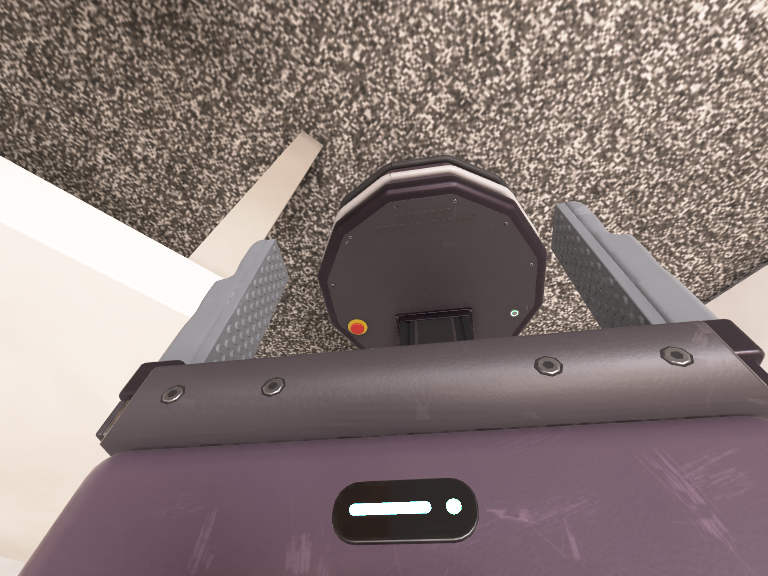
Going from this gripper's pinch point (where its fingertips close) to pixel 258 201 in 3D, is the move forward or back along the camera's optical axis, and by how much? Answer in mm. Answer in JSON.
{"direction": "forward", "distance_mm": 461}

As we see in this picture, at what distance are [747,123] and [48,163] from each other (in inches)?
67.83

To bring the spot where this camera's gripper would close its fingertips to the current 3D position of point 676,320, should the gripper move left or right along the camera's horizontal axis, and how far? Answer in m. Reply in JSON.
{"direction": "right", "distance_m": 0.055}

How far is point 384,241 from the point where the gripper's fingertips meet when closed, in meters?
0.671

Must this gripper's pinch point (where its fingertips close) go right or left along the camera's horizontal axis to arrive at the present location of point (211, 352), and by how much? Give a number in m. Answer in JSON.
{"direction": "left", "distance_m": 0.059}

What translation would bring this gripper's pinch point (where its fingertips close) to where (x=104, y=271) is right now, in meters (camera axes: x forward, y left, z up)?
(0.179, 0.254, -0.004)

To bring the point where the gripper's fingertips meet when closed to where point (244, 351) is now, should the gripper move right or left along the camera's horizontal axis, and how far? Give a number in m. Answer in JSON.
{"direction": "left", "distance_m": 0.057}

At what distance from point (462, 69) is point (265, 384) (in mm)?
959

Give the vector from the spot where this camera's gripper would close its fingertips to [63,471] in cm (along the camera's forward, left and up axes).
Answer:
(36.8, 44.3, -26.6)

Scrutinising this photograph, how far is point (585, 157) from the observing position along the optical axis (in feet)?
3.166

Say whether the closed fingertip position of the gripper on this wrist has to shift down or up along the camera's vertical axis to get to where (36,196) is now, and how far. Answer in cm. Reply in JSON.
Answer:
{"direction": "up", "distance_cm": 6.3}

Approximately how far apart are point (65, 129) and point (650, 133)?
4.670 ft

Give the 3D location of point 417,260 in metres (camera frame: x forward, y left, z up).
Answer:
(0.851, -0.072, 0.059)

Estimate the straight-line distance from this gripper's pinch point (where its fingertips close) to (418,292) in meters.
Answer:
0.740

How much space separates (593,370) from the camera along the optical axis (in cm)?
6.6

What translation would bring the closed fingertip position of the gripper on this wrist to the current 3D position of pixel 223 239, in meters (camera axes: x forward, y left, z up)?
(0.349, 0.220, 0.045)

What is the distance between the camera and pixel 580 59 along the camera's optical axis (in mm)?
849

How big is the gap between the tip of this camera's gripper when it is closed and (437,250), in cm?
68.3

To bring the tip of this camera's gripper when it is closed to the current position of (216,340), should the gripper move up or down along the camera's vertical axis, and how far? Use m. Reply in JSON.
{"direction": "down", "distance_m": 0.033}

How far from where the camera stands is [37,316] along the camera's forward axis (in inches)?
14.68
